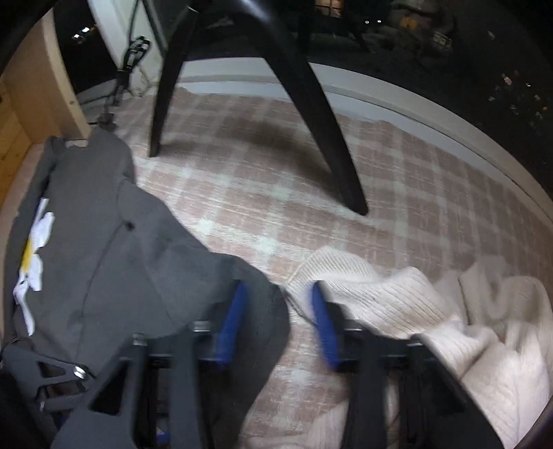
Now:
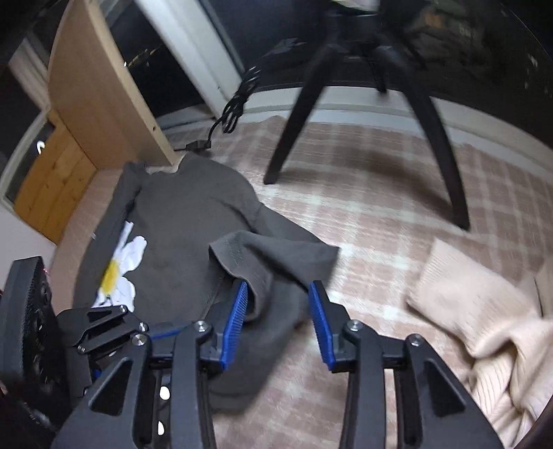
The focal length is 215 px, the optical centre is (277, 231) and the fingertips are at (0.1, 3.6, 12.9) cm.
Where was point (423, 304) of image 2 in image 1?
[296, 299]
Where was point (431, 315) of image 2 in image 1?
[308, 312]
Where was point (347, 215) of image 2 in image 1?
[213, 189]
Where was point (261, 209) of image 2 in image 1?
[122, 184]
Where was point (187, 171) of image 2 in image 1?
[92, 145]
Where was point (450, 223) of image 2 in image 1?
[339, 204]
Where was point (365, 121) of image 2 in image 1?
[268, 93]
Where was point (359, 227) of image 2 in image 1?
[223, 202]
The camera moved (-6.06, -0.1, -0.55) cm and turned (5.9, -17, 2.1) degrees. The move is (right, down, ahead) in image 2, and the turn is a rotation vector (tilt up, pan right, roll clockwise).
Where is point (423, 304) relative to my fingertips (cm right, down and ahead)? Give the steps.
Same point in image 1: (296, 299)
Lens distortion: too large to triangulate
Depth ≈ 12.1 cm
Right of the camera ≈ 10.5 cm
Down from the camera ≈ 5.2 cm
From the fingertips = (right, down, depth) - fingertips = (10.5, 5.2, 12.1) - (0.1, 3.6, 12.9) = (10.4, 1.6, -0.8) cm
Would closing now pinch that exact spot? no
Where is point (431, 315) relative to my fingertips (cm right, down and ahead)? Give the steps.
Same point in image 1: (308, 312)
Lens distortion: too large to triangulate
Depth ≈ 11.5 cm
Right of the camera ≈ 11.1 cm
Down from the camera ≈ 6.0 cm
From the fingertips = (right, down, depth) - fingertips = (11.1, 6.0, 11.5) - (0.1, 3.6, 12.9) = (11.0, 2.4, -1.4) cm
Would closing now pinch that exact spot? no
